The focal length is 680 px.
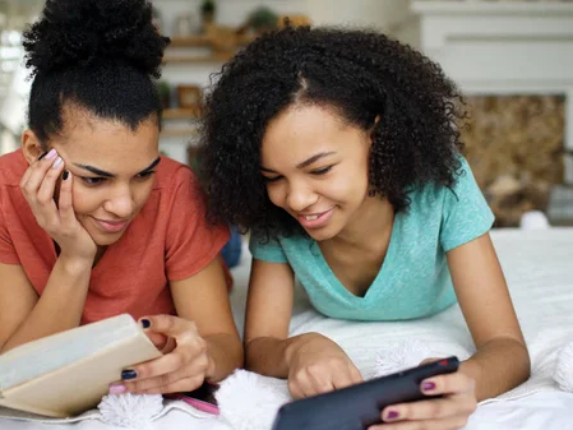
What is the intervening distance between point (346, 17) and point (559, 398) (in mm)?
5512

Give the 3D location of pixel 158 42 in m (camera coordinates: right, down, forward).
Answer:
(-0.21, -0.29, 1.13)

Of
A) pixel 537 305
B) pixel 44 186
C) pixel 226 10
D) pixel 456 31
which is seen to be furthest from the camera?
pixel 226 10

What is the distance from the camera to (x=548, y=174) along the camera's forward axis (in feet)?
17.7

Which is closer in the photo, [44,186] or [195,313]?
[44,186]

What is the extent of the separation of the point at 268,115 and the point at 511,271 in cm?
110

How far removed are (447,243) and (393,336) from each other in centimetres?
23

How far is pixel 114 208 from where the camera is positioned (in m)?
1.03

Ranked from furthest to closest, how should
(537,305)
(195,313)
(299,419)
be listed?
(537,305), (195,313), (299,419)

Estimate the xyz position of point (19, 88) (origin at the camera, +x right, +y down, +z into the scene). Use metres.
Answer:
(-2.22, -1.05, 5.59)

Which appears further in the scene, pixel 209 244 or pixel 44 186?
pixel 209 244

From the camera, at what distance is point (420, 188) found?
1266 mm

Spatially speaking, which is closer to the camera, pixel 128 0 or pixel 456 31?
pixel 128 0

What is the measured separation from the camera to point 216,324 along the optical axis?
3.91 feet

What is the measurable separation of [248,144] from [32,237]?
418mm

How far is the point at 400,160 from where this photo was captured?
1173 millimetres

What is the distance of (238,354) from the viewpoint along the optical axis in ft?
3.76

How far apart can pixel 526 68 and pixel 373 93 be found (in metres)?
4.59

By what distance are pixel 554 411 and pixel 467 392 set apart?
0.61 ft

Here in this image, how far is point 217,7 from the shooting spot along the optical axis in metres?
6.20

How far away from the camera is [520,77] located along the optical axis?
5301 millimetres

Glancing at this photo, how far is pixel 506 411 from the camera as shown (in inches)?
37.3

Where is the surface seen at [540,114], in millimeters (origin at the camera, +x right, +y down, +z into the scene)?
(1989, -790, 5373)
